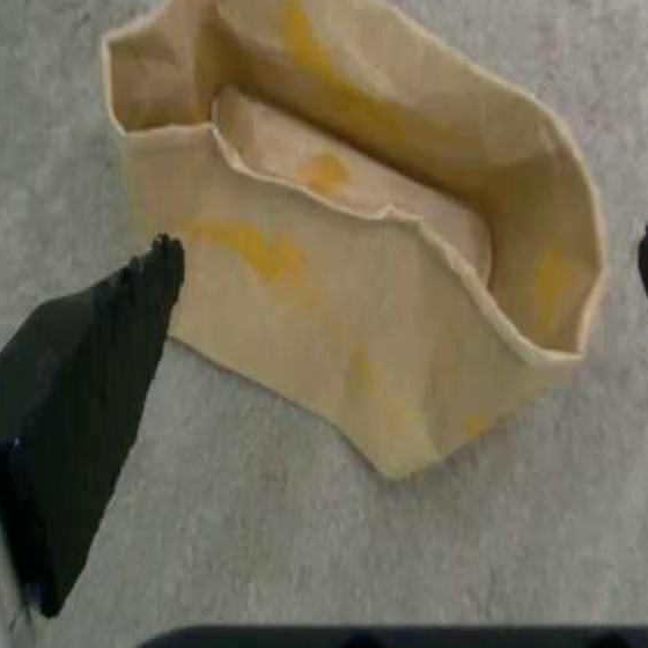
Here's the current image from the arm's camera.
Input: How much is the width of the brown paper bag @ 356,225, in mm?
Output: 164 millimeters
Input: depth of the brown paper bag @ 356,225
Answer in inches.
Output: 8.2 inches
